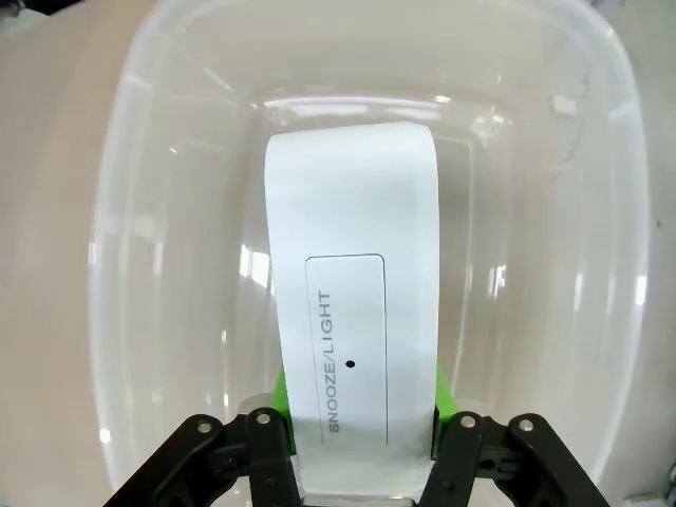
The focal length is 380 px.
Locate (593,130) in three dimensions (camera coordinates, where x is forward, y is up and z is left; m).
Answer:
(0.147, 0.063, -0.122)

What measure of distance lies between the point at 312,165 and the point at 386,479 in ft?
0.332

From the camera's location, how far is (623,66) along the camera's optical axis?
4.32 inches

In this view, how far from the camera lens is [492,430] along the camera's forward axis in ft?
0.321

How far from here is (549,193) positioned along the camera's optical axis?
0.660 feet

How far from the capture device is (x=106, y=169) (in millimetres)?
129

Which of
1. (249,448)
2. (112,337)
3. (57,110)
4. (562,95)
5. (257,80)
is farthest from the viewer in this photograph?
(57,110)

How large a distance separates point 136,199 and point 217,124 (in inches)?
2.48

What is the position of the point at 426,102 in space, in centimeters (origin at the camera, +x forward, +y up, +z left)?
(21.3, 9.5, -5.3)

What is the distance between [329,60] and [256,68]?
3.9cm

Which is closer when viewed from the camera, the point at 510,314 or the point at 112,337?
the point at 112,337

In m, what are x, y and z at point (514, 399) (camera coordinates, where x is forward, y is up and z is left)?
(0.214, -0.087, -0.112)

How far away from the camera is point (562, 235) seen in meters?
0.196

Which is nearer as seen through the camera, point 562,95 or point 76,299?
point 562,95

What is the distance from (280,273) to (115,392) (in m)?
0.105

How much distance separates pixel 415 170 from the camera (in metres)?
0.089

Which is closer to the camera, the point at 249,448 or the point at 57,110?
the point at 249,448

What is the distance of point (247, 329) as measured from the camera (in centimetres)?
23.3

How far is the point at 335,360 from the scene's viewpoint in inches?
4.04

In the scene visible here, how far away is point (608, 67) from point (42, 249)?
0.393m

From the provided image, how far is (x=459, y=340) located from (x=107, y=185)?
202mm

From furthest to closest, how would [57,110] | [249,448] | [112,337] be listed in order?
[57,110]
[112,337]
[249,448]

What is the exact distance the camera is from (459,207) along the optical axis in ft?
0.707
